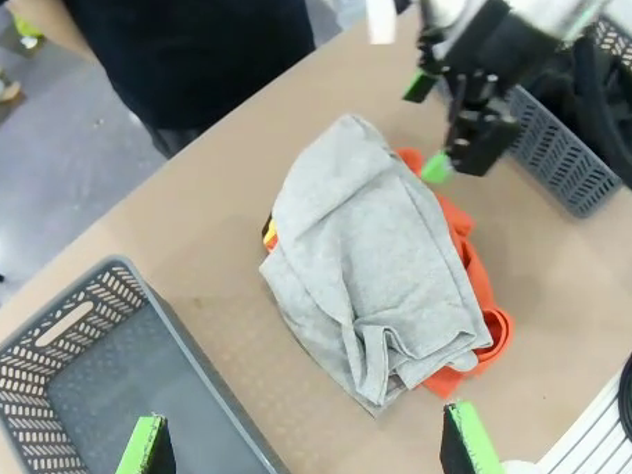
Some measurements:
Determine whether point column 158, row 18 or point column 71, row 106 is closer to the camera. point column 158, row 18
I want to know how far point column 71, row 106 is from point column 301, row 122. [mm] 1590
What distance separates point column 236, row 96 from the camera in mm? 806
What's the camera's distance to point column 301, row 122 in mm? 666
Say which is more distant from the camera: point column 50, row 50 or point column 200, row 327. point column 50, row 50
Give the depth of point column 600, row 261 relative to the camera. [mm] 565
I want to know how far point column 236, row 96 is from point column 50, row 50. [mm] 1742
